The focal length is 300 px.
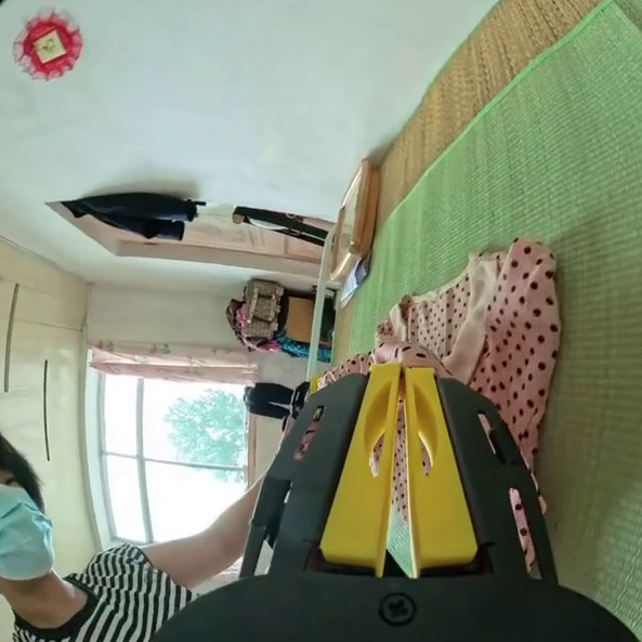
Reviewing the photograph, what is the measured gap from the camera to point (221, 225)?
2064 mm

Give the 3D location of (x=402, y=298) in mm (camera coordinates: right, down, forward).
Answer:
(163, -49, 614)

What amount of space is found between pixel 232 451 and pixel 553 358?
3778mm

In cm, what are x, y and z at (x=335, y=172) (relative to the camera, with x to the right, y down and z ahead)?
(3.2, -60.4, 120.3)

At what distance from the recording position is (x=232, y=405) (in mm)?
3469

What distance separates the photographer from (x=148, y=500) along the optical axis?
3.18 m

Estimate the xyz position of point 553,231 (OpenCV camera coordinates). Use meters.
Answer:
(0.236, -0.108, 0.257)

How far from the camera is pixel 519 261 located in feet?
0.85

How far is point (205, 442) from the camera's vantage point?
3.39 meters

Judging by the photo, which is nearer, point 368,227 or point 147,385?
point 368,227

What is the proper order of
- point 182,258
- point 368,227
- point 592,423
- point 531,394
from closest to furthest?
point 592,423 < point 531,394 < point 368,227 < point 182,258

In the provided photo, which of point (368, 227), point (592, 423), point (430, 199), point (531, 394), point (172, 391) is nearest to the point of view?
point (592, 423)

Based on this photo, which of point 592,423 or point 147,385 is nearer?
point 592,423

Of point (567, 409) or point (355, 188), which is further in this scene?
point (355, 188)

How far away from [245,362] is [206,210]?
6.190 feet

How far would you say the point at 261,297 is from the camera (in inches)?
110.45

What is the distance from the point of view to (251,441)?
340.6cm

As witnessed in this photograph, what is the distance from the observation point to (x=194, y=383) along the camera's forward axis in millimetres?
3416

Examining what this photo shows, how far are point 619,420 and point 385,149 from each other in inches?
43.28

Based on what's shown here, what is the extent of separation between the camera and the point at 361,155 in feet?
3.50

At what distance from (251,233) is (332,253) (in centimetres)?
100.4

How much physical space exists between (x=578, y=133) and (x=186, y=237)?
2.50 metres

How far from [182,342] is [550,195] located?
11.584ft
